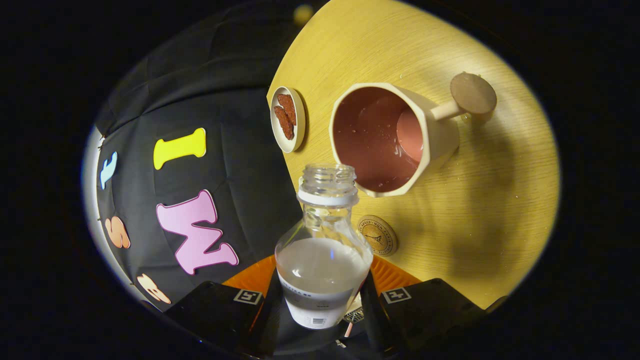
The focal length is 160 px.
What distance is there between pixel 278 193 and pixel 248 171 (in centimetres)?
16.0

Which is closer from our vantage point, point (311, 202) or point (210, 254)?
point (311, 202)

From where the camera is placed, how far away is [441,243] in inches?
6.84

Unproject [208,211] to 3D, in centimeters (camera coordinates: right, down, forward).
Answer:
(-44.0, 10.7, 50.4)

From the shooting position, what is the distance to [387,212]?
0.253 meters

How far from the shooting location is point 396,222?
242mm

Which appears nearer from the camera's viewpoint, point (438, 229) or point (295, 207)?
point (438, 229)

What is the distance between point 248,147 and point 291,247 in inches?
25.83

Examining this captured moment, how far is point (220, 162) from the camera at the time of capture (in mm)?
562

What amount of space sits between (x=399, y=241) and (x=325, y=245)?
218 millimetres

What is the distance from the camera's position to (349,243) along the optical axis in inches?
3.53

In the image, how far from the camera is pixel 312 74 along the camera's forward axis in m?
0.293

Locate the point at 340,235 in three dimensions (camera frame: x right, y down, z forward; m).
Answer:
(0.009, 0.032, 0.090)

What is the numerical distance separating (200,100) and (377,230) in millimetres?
1031

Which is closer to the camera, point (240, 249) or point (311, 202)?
point (311, 202)

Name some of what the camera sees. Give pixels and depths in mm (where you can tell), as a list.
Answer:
- small cream dish (289, 120): 411 mm
- clear plastic bottle (324, 250)
- cream faceted cup (440, 135)
- small round cork coaster (379, 235): 277 mm
- wooden table (475, 215)

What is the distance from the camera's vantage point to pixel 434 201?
173mm

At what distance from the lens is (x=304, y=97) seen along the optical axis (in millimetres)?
351
